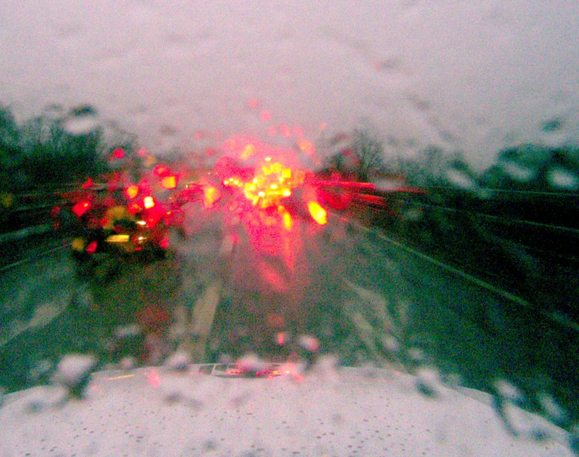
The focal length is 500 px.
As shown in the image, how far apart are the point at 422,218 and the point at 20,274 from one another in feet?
31.5

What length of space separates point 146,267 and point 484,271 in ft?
16.7

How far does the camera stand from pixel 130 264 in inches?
300

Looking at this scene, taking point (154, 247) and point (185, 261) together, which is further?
point (185, 261)

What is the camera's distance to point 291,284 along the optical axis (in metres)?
7.08

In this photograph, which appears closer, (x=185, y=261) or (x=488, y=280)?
(x=488, y=280)

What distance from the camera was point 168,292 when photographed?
6.55 metres

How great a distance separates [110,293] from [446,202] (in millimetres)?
7901

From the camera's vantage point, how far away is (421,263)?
9.09 metres

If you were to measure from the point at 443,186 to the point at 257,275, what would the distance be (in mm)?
5515

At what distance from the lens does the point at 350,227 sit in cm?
1514

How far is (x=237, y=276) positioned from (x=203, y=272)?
52 cm

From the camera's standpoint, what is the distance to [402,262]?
29.5 feet

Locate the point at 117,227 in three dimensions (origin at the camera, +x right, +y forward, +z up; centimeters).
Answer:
(-267, 752, 1)

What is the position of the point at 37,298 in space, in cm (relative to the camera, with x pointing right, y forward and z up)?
(-371, 713, -102)

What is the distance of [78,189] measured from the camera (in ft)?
24.6

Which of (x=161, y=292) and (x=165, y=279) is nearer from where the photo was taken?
(x=161, y=292)

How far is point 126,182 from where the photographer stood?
764cm

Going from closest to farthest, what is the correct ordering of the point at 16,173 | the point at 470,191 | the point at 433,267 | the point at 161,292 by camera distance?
the point at 161,292 < the point at 433,267 < the point at 470,191 < the point at 16,173

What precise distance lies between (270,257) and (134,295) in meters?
2.73

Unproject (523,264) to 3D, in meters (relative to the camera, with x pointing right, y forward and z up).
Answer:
(3.64, 8.49, -0.53)

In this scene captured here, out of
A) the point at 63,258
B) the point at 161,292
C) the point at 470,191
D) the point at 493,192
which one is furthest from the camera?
the point at 470,191

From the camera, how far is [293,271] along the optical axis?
804 centimetres
